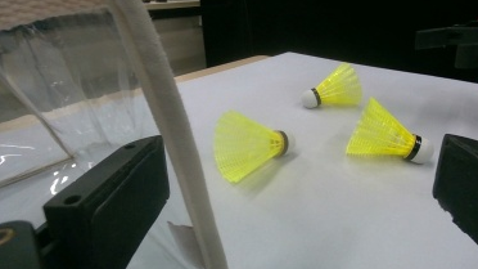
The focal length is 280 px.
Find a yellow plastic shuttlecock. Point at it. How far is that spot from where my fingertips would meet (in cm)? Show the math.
Where the fingertips would meet: pixel (295, 145), depth ~ 11.4 cm
Yellow plastic shuttlecock: pixel (382, 137), depth ~ 28.3 cm
Forward = object depth - fingertip depth = 28.3 - 11.4 = 16.9 cm
Right of the fingertips ~ 10.3 cm
Down from the fingertips ~ 0.2 cm
Straight-line distance = sqrt(forward**2 + right**2 + down**2) = sqrt(16.9**2 + 10.3**2 + 0.2**2) = 19.8 cm
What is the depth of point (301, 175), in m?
0.271
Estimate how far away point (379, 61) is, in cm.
86.8
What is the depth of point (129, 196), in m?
0.069
